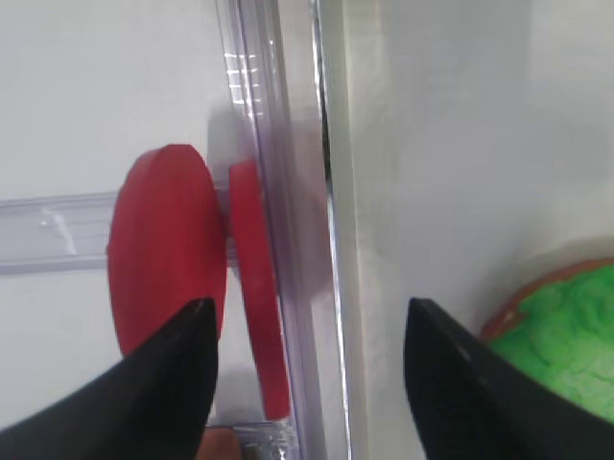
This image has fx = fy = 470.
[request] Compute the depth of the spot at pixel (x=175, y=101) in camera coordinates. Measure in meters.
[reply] 0.185 meters
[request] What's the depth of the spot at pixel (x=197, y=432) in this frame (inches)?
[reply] 4.0 inches
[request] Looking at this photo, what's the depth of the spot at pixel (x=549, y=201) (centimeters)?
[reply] 18.8 centimeters
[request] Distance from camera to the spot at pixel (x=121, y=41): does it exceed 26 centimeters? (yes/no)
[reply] no
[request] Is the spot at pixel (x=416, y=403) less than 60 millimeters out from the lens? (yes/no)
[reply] no
